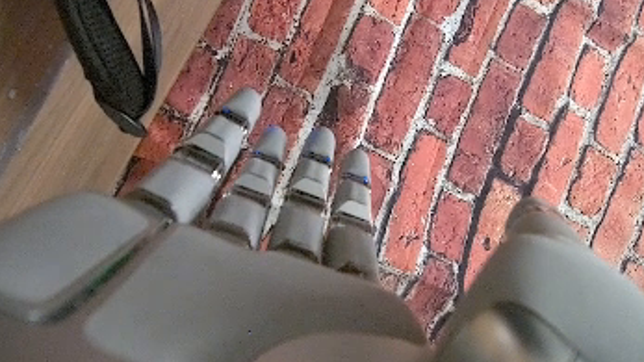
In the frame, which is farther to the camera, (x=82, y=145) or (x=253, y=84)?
(x=253, y=84)

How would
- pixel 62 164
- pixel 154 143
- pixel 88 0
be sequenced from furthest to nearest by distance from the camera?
pixel 154 143 → pixel 62 164 → pixel 88 0

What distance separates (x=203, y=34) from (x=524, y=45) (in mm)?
466

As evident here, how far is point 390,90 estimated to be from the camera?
0.56 meters

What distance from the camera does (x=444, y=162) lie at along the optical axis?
0.59 metres

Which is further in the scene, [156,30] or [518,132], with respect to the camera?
[518,132]

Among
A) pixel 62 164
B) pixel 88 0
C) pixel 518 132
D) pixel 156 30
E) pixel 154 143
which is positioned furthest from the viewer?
pixel 518 132

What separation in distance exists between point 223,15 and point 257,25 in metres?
0.04

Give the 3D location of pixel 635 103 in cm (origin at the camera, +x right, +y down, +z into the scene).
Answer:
(50.5, -11.6, 62.5)

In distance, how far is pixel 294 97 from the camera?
550 millimetres

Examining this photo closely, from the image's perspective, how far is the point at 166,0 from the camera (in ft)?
1.25

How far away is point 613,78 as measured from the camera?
618 mm

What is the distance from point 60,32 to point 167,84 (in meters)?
0.24

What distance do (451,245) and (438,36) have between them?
280 millimetres

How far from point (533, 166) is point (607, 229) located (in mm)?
162

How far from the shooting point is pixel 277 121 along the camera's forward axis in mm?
546

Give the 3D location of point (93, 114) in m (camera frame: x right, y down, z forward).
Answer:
(-0.200, -0.056, 0.376)

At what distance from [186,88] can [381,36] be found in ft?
0.88

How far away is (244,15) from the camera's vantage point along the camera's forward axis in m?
0.54

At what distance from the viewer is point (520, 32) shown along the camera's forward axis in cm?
59.3

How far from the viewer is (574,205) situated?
2.044 feet

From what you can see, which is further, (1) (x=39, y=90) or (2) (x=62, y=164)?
(2) (x=62, y=164)

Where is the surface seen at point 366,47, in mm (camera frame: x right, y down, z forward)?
(62, -171, 554)
